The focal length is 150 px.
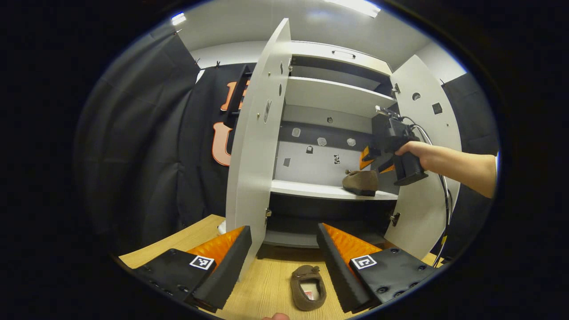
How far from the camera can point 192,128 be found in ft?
3.04

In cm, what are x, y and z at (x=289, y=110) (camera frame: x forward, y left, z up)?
(73.9, -3.0, 33.0)

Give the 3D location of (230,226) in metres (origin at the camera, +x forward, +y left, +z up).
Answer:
(0.163, 0.071, -0.096)

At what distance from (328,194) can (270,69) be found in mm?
421

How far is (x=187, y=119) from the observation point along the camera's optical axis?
2.930 feet

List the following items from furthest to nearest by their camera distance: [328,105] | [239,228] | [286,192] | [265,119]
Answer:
[328,105] > [286,192] > [265,119] > [239,228]

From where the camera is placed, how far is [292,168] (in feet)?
2.46

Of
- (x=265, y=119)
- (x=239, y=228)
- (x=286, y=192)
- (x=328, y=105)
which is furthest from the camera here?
(x=328, y=105)

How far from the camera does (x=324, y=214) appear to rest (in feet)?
2.35

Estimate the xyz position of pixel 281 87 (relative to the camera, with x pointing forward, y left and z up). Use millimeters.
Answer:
(359, 8, 246)

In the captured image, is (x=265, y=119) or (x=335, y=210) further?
(x=335, y=210)

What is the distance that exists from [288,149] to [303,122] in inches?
7.26

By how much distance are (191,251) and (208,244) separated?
0.02 meters

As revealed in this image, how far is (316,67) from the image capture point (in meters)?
0.59

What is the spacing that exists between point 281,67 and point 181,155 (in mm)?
979

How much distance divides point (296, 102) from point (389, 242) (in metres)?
0.90

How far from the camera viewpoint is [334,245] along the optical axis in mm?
96

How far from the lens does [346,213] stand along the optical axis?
70.9 centimetres

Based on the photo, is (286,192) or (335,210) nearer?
(286,192)

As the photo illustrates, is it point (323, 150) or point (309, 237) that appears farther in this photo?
point (323, 150)

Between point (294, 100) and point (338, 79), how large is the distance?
0.31 m

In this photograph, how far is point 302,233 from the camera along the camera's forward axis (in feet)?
1.75

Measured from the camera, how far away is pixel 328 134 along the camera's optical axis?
2.412ft
